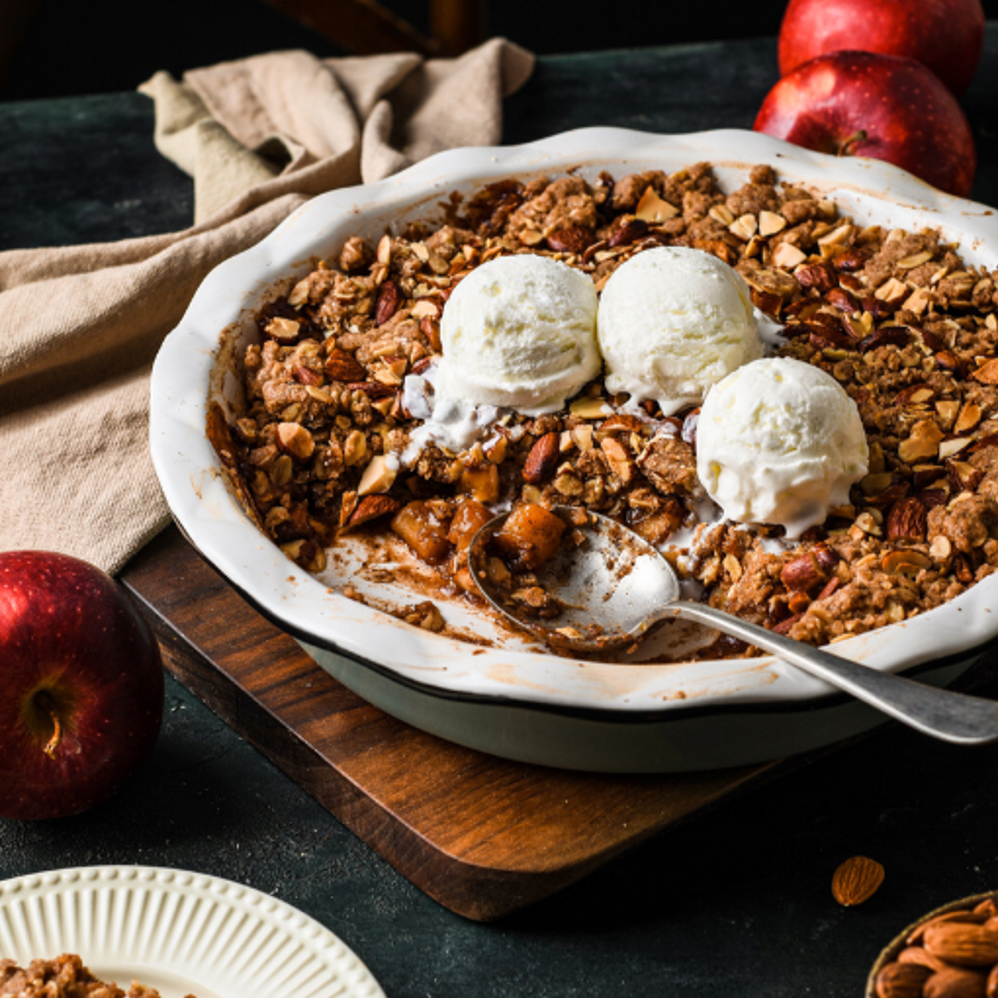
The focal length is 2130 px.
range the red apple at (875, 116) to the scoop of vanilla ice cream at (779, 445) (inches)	8.3
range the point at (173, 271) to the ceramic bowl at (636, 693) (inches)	11.0
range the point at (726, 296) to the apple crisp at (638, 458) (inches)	2.2
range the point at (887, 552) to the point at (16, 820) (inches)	10.1
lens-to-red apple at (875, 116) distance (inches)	30.2
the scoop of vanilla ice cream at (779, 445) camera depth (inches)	23.9
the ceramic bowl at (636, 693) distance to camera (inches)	21.4
